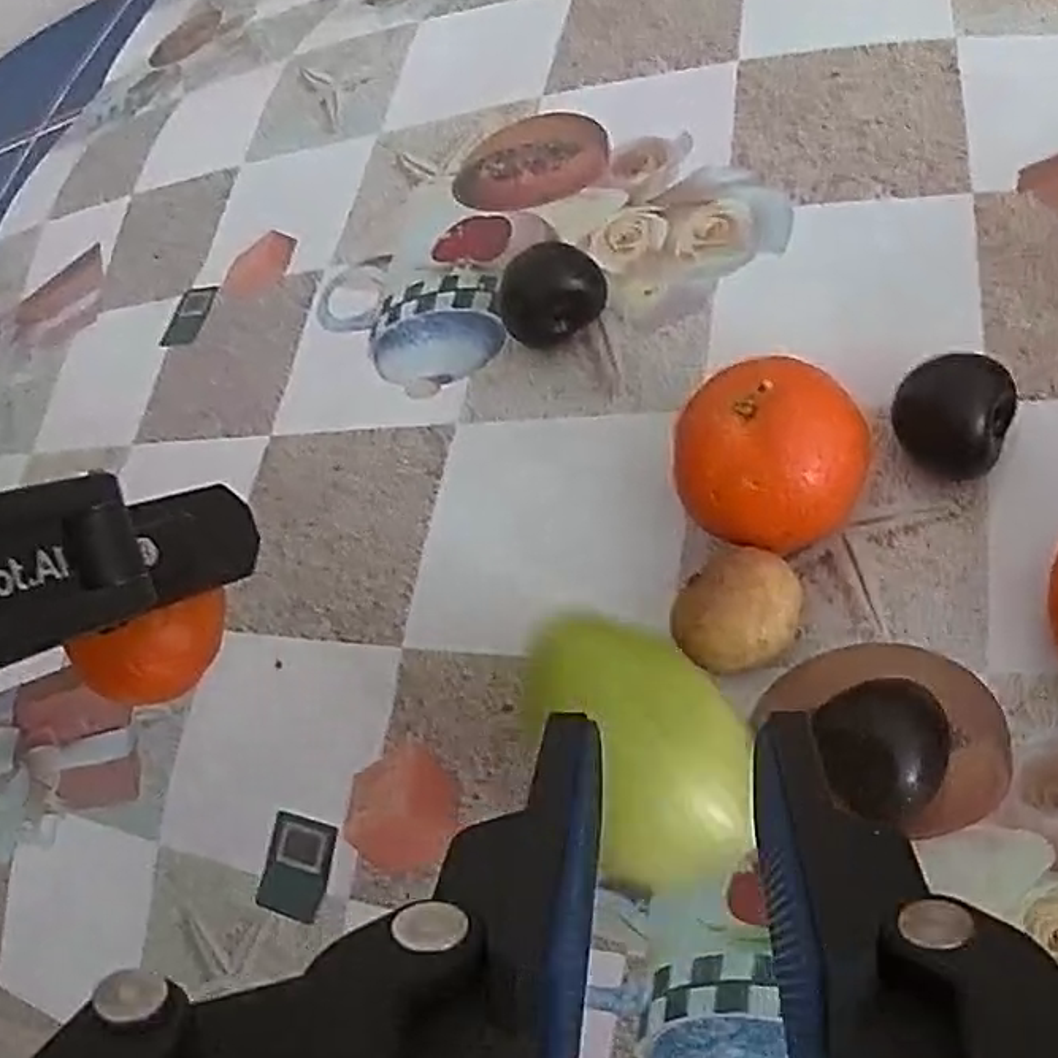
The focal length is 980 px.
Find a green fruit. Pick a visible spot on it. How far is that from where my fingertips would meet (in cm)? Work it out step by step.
Where the fingertips would meet: pixel (673, 761), depth ≈ 12.9 cm
Green fruit: pixel (682, 844), depth ≈ 16.8 cm
Forward = object depth − fingertip depth = 16.8 − 12.9 = 3.9 cm
Right of the fingertips ≈ 0.2 cm
Down from the fingertips ≈ 2.7 cm
Straight-line distance = √(forward² + right² + down²) = √(3.9² + 0.2² + 2.7²) = 4.7 cm
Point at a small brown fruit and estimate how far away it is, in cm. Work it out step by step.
Pixel: (735, 616)
Edges: (691, 660), (787, 564)
Apparent size = √((787 − 691)² + (660 − 564)²) = 136 px
Physical size ≈ 2.6 cm
Depth = focal length × physical size ÷ apparent size = 980 × 2.6 ÷ 136 = 18.7 cm
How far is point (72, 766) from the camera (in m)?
0.239
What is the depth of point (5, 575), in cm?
8.6
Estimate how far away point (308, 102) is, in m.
0.342
